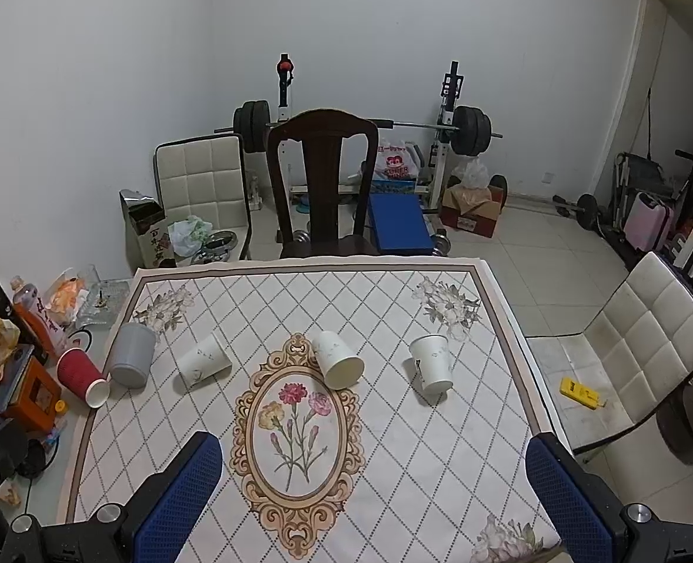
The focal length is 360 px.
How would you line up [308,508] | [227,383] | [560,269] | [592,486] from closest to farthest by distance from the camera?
[592,486], [308,508], [227,383], [560,269]

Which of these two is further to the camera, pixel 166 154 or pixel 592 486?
pixel 166 154

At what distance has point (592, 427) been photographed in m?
0.828

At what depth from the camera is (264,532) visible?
42.2cm

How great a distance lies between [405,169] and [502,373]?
1.782m

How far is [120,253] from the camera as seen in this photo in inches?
45.75

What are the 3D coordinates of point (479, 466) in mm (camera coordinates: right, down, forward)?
(212, 293, 500)

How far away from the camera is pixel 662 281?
2.585 feet

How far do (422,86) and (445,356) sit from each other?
2.161 metres

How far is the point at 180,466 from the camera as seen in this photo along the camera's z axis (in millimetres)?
84

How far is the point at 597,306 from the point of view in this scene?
6.128 feet

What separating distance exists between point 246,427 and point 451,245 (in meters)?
1.940

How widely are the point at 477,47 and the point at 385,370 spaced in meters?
2.330

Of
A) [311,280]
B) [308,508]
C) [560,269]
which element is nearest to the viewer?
[308,508]

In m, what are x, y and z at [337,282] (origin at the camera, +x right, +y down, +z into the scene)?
(-0.021, 0.003, 0.828)

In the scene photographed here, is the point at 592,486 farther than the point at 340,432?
No

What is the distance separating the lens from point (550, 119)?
7.504 feet

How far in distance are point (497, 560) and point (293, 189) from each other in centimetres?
246.4

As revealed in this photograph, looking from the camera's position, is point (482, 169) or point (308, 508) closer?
point (308, 508)

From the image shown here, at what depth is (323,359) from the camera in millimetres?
601

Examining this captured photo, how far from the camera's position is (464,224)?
2341 mm

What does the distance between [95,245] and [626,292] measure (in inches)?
68.54

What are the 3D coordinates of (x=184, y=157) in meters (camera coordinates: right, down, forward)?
(-0.702, -0.552, 1.404)
